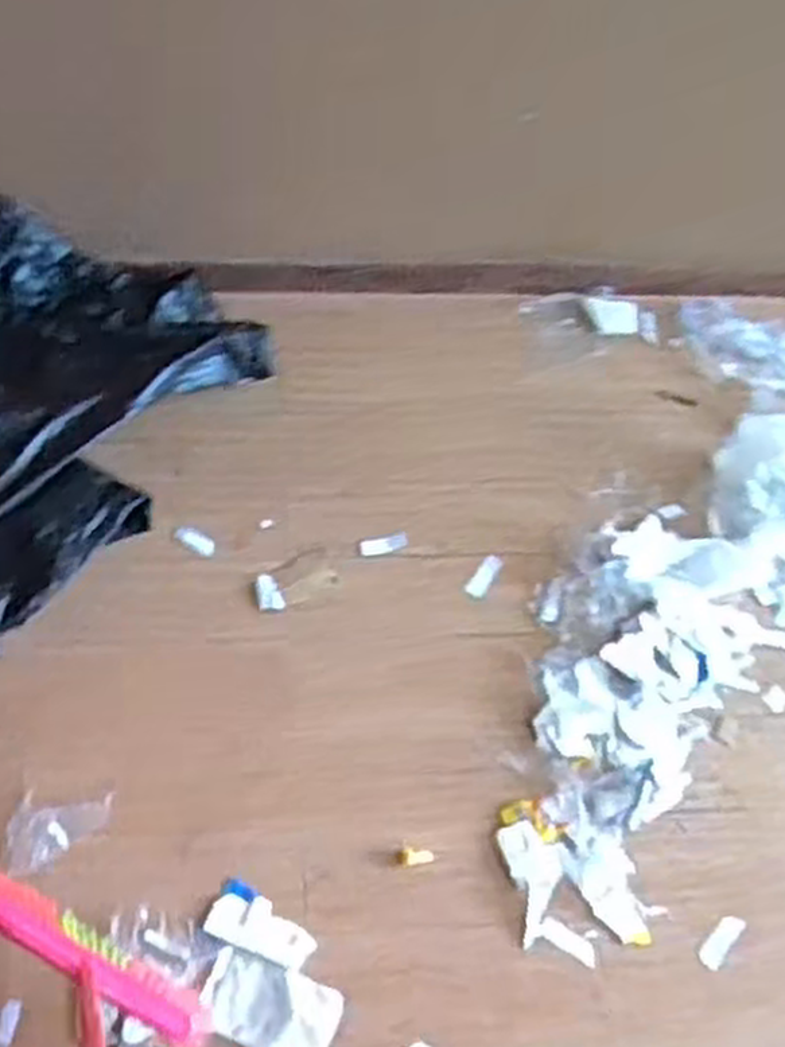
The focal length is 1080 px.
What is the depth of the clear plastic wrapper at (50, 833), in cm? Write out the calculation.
Opposite edges: (6, 824), (108, 824)
Physical size ≈ 14.2 cm
Size in pixels = 108 - 6 = 102 px
Distance = focal length · physical size / size in pixels = 1080 · 14.2 / 102 = 150.4 cm
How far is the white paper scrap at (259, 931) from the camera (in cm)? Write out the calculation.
Opposite edges: (213, 901), (306, 963)
Physical size ≈ 14.5 cm
Size in pixels = √((306 - 213)² + (963 - 901)²) = 112 px
Distance = focal length · physical size / size in pixels = 1080 · 14.5 / 112 = 139.8 cm
